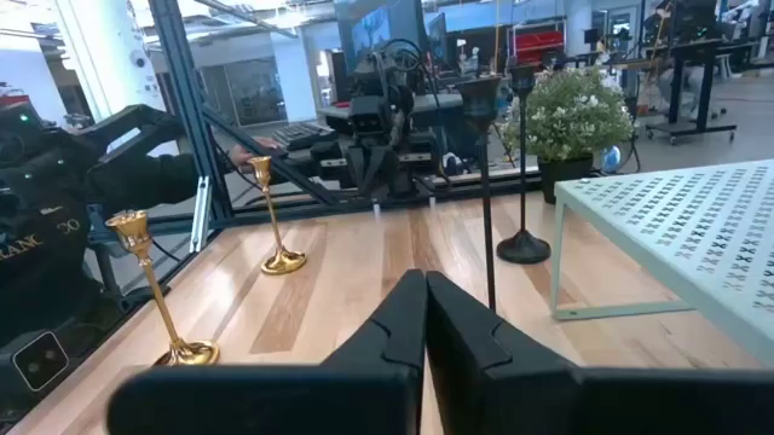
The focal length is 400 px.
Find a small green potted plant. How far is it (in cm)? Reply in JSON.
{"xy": [578, 120], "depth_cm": 55.3}
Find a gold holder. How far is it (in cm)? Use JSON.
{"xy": [200, 352], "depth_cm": 38.7}
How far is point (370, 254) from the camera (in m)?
0.569
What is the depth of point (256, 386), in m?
0.034
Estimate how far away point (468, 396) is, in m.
0.066
